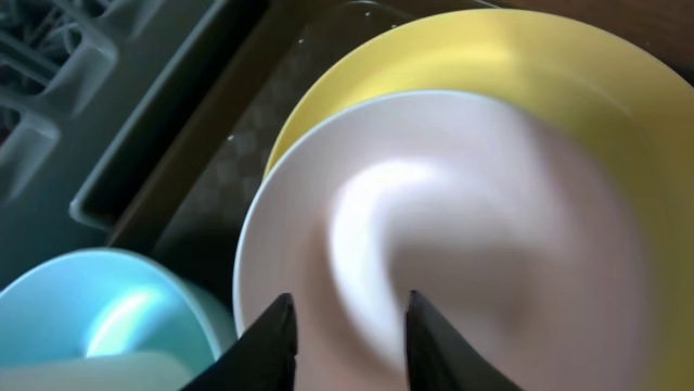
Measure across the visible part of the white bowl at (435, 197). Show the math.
Real span ~ 15.5 cm
Edges: (241, 239), (639, 241)
Span in the image = sqrt((639 - 241)**2 + (241 - 239)**2) = 398 px
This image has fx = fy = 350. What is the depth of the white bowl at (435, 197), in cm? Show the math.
Depth = focal length * real span / span in the image = 350 * 15.5 / 398 = 13.6 cm
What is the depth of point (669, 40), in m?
0.167
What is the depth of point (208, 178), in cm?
18.6
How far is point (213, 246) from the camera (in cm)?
17.6
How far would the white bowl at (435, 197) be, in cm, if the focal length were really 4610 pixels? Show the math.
Depth = focal length * real span / span in the image = 4610 * 15.5 / 398 = 179.5 cm
